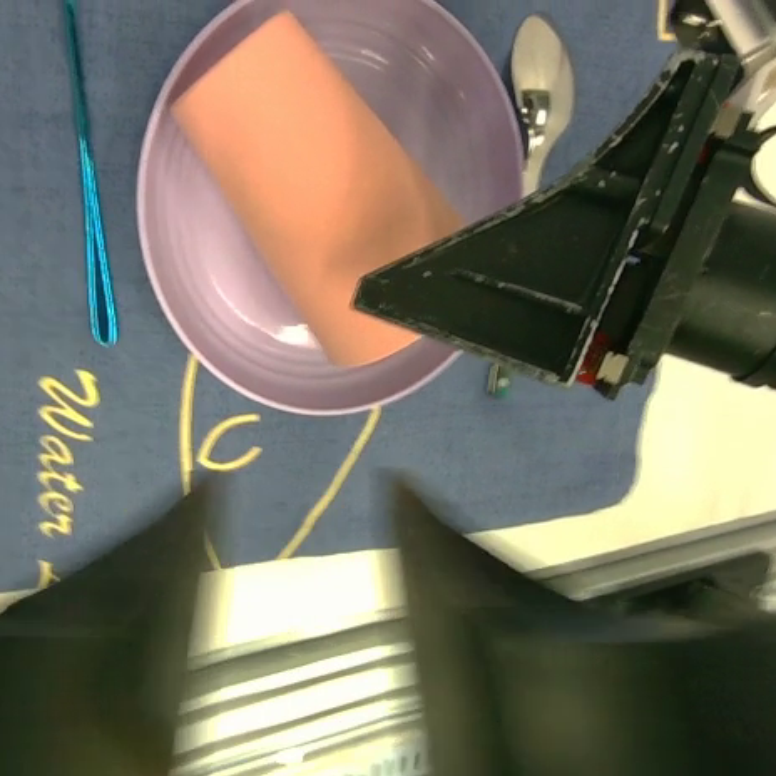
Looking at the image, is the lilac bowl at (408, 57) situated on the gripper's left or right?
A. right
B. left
A. right
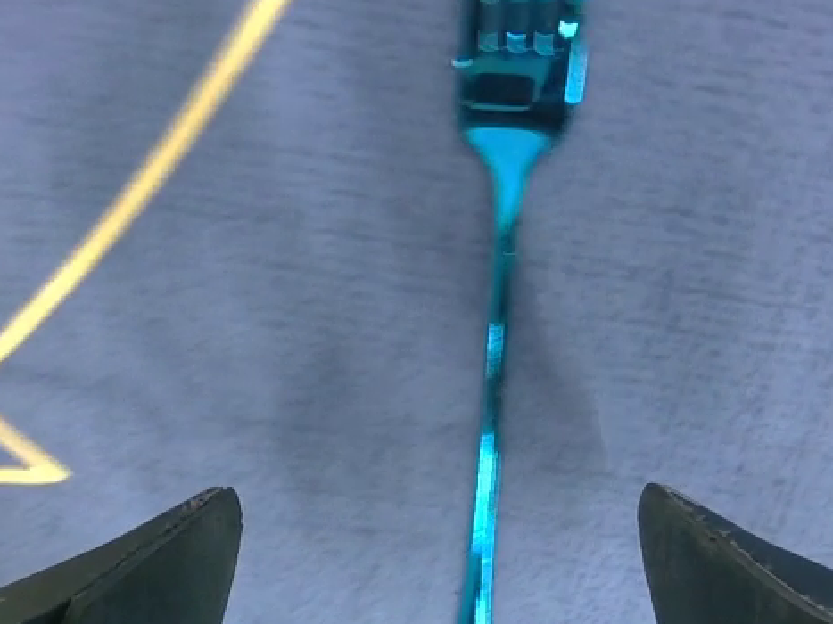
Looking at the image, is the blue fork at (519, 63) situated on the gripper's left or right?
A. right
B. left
A. right
